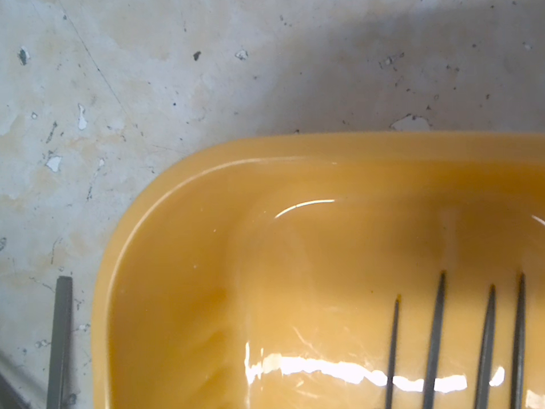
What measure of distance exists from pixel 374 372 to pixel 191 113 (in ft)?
0.41

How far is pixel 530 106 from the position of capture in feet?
0.43

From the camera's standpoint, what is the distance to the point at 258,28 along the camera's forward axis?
15.7 centimetres

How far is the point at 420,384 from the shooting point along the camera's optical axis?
0.475ft

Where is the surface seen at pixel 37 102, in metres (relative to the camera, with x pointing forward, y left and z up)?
(0.191, 0.105, 0.043)

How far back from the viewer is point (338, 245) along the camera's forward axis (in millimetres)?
150

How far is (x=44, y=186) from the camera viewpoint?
193 millimetres

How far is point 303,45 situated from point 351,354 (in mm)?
117

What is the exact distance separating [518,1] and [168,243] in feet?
0.46

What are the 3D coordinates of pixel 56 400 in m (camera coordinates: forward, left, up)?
(0.202, 0.105, -0.091)

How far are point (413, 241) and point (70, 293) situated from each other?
0.16 meters

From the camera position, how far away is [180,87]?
16.9cm

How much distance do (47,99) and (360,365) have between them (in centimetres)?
17.6

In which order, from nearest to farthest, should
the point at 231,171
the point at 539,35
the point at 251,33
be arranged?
the point at 231,171 → the point at 539,35 → the point at 251,33

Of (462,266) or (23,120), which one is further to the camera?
(23,120)

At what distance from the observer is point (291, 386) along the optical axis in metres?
0.16

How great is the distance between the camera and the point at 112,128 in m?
0.18

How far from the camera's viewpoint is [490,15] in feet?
0.43

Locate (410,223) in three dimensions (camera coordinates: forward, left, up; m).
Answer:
(0.142, -0.053, -0.007)

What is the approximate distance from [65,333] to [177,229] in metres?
0.12

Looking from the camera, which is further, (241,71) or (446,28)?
(241,71)

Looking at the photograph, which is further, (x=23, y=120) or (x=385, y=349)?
(x=23, y=120)

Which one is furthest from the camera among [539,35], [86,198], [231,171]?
[86,198]
